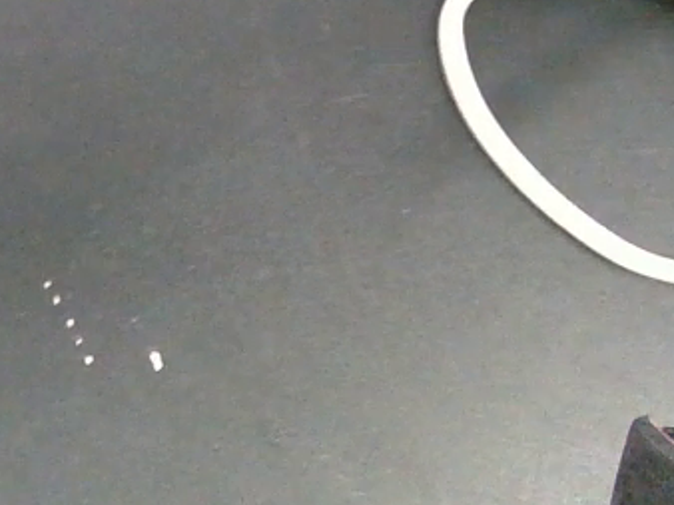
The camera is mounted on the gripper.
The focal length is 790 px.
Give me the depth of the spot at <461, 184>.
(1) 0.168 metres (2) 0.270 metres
2
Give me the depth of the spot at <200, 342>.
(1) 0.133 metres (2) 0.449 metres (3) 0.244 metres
3
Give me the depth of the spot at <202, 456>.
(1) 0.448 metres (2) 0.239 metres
2
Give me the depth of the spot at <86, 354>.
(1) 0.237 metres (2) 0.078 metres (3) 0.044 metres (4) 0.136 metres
1
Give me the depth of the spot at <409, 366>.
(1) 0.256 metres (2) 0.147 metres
1
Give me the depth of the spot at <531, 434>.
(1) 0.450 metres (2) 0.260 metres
2
